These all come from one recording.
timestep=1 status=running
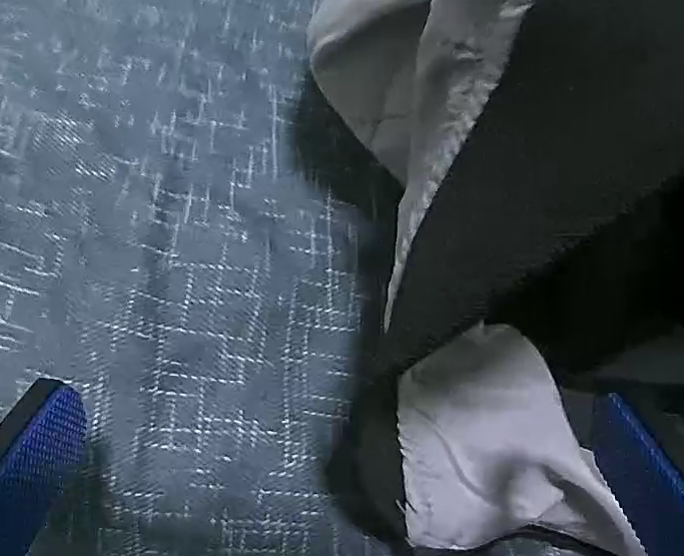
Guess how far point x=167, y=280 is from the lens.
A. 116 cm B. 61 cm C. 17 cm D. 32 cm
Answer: C
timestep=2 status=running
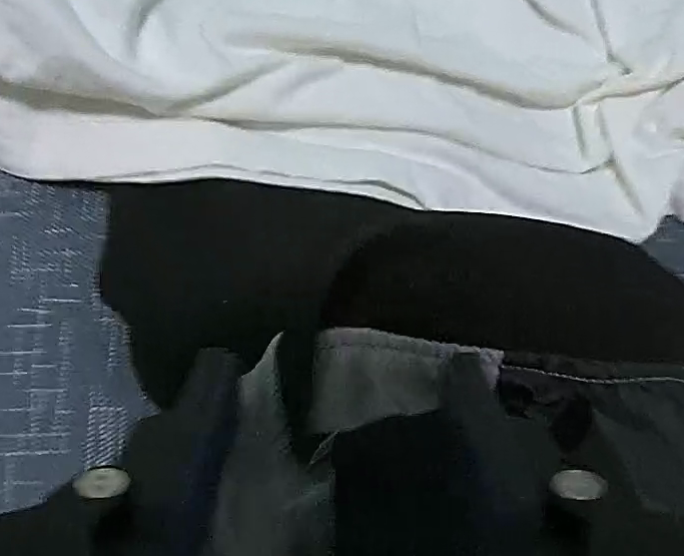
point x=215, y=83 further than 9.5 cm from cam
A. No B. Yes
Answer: B
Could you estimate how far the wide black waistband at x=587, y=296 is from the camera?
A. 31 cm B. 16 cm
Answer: B
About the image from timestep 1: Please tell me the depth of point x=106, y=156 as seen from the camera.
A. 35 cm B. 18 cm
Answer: B
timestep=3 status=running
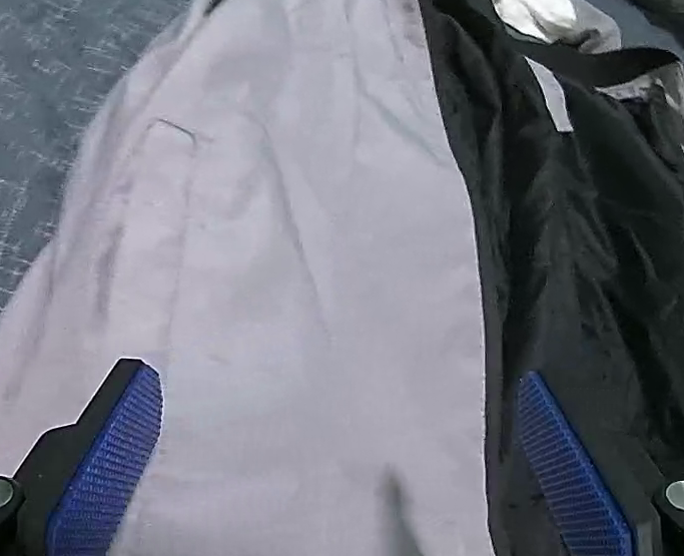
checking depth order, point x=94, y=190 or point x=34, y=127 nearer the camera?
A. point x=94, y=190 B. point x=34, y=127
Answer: A
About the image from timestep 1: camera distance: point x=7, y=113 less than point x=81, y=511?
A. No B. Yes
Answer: A
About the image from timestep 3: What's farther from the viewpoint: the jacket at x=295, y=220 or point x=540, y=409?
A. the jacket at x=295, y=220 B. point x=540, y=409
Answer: A
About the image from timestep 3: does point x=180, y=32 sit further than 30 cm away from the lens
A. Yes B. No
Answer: B
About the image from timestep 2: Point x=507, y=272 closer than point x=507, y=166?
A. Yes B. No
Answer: A
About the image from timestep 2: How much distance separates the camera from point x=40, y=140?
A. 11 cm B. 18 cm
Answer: B
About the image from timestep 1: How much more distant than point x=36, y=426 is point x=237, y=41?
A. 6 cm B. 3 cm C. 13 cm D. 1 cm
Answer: C
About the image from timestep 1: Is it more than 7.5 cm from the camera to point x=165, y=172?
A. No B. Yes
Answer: B
